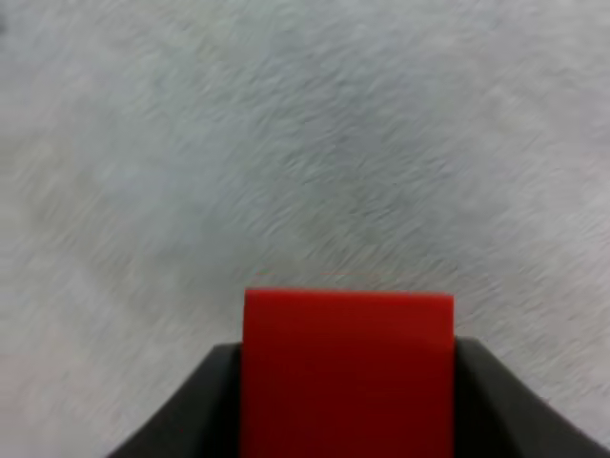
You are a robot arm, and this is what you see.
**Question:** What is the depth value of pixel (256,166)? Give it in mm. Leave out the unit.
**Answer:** 306

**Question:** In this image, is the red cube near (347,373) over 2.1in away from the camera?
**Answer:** Yes.

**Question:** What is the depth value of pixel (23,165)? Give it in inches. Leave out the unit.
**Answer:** 12.1

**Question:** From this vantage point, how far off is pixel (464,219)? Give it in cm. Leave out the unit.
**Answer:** 30.1

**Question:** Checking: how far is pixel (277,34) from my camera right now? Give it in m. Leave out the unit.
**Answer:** 0.318

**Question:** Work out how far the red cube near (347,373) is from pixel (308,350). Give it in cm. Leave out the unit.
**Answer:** 0.9

